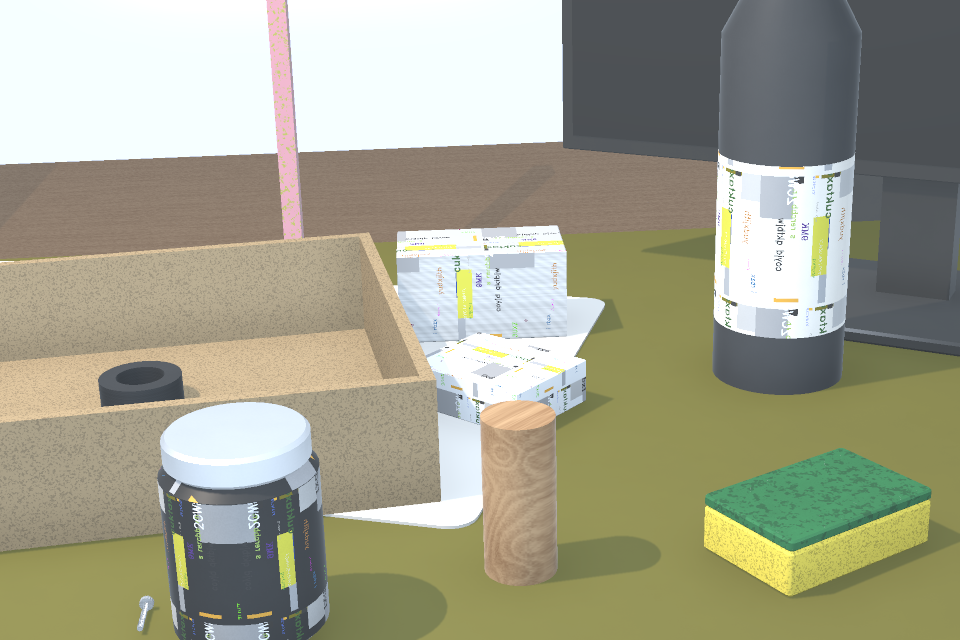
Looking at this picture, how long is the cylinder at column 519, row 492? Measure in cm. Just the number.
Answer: 9.4
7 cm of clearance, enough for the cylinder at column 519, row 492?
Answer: yes
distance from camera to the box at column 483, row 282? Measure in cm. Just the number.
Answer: 108.1
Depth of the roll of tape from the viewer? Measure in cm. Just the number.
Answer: 100.6
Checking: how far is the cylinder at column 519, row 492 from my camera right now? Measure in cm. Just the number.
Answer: 74.4
